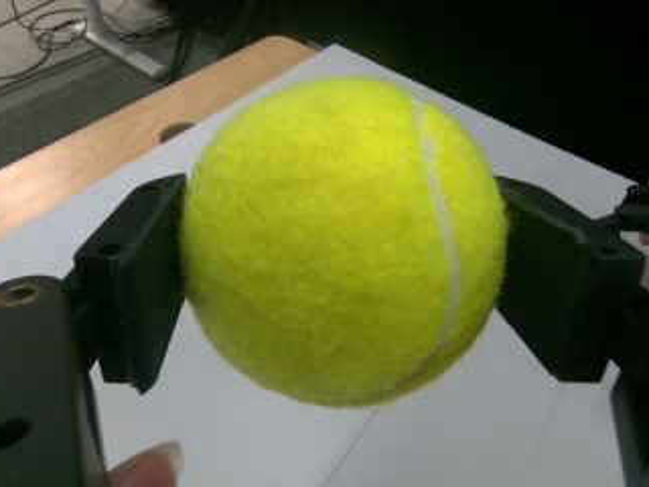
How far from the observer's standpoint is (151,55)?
176.1cm

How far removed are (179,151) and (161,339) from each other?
0.367m

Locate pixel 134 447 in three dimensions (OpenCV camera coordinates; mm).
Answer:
(-111, 120, 251)

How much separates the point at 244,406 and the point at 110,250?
22.1 cm

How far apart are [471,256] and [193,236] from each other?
0.055 m

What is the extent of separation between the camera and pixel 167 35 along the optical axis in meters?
1.888

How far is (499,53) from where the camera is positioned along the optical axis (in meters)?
1.012

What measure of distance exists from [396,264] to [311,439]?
223 millimetres

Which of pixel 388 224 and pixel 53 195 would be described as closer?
pixel 388 224

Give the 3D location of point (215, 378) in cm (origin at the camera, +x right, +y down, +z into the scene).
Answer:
(-7.1, 8.8, 28.3)

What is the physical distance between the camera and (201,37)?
190.2 centimetres

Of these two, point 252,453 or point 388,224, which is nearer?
point 388,224

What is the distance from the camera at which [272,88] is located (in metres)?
0.503

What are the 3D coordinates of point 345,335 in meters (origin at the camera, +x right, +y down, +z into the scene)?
(0.004, 0.017, 0.080)

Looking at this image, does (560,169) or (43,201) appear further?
(560,169)

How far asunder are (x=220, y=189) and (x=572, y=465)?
0.299 m

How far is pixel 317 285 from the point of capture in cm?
7.7

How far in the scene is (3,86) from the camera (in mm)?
1529

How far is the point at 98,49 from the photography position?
1.752 meters

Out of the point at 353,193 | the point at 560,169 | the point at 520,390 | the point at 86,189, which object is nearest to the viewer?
the point at 353,193

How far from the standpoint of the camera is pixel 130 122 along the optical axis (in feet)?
1.541

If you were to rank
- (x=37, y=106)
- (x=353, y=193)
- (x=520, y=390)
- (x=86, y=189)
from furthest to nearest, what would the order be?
(x=37, y=106)
(x=86, y=189)
(x=520, y=390)
(x=353, y=193)

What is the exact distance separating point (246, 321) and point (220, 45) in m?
2.027
